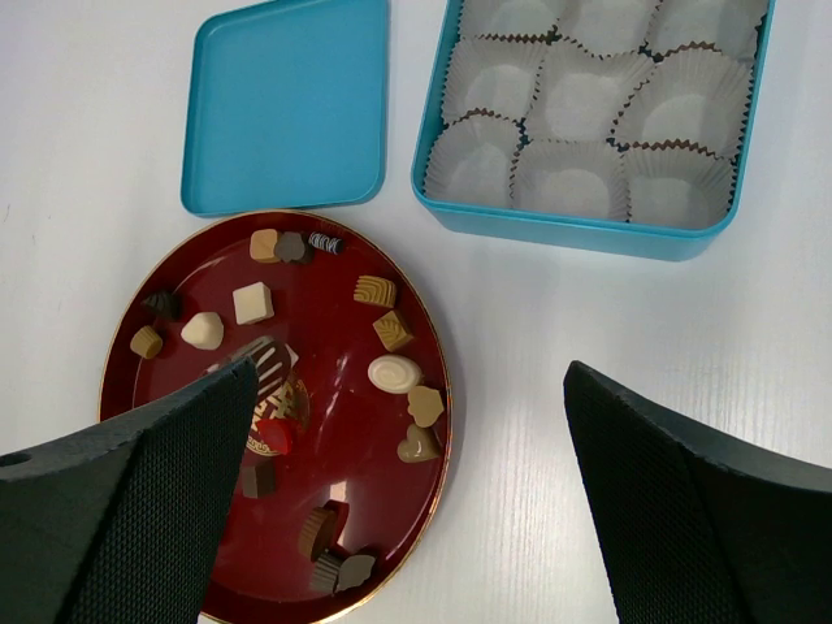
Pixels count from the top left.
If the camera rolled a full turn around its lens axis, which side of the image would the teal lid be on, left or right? left
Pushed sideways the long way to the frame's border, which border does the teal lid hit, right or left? right
